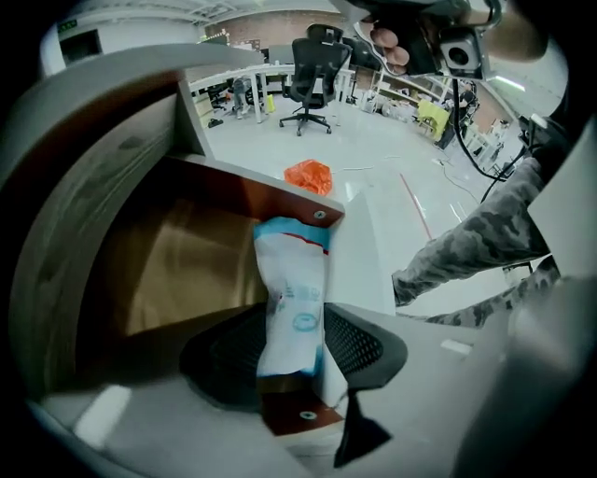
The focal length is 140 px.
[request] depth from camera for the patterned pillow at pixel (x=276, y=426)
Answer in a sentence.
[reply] I can't find the patterned pillow in this picture.
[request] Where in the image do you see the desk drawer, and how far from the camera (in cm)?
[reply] (x=177, y=261), 10.5 centimetres
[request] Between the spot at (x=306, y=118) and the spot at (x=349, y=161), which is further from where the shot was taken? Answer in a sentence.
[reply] From the camera's viewpoint, the farther of the spot at (x=349, y=161) and the spot at (x=306, y=118) is the spot at (x=306, y=118).
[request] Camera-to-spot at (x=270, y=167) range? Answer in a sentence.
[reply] The image puts the spot at (x=270, y=167) at a depth of 112.0 centimetres.
